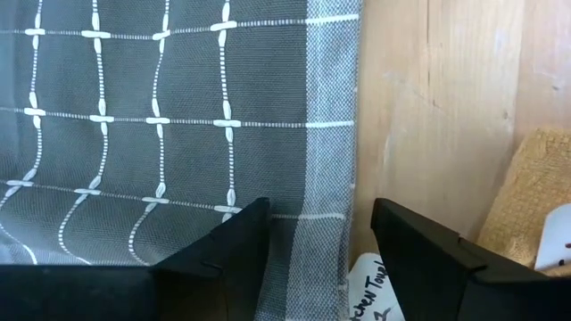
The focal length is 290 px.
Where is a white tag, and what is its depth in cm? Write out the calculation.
Pixel: (554, 252)
Edge pixels: (552, 210), (552, 267)
Apparent size = 267 − 210 = 57 px
Actual size ≈ 1.7 cm
Distance = focal length × actual size / apparent size = 290 × 1.7 / 57 = 8.6 cm
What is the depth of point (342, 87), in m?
0.098
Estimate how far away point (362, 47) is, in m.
0.105
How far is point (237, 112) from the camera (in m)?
0.111
